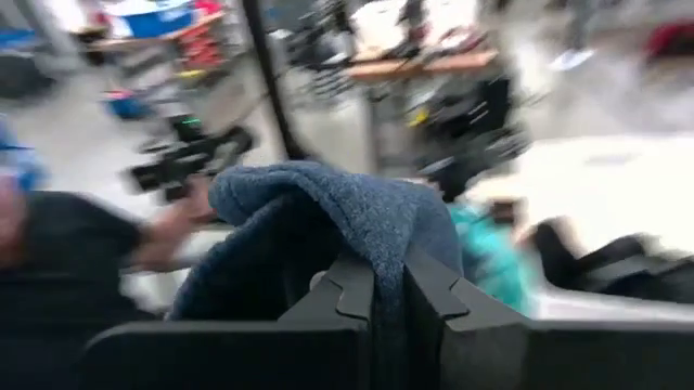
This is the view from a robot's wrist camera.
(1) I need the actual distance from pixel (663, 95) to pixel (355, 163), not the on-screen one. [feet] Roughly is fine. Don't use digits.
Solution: nine feet
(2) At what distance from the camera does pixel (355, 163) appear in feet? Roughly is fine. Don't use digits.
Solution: nine feet
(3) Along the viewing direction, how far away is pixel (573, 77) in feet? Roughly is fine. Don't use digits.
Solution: eleven feet
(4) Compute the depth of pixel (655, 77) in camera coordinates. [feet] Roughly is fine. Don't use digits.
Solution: ten feet
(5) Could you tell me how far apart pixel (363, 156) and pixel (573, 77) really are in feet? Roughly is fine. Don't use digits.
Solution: eight feet
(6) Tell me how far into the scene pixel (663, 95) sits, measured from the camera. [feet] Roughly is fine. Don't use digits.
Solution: nine feet
